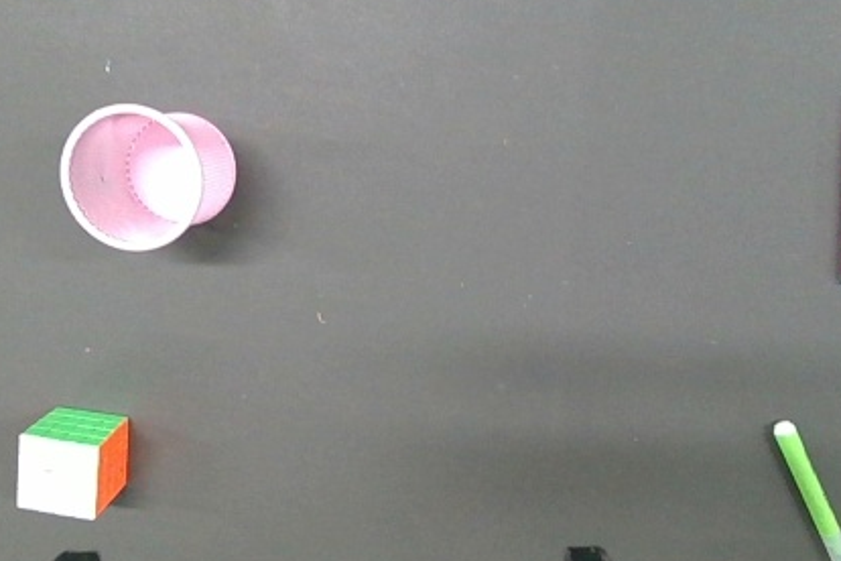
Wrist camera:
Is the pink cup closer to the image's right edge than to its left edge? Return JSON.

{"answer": "no"}

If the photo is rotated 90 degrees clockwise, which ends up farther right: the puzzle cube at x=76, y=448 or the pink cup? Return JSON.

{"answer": "the pink cup"}

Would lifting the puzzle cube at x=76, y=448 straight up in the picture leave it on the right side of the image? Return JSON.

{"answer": "no"}

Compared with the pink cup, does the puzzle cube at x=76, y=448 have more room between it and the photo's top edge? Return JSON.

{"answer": "yes"}

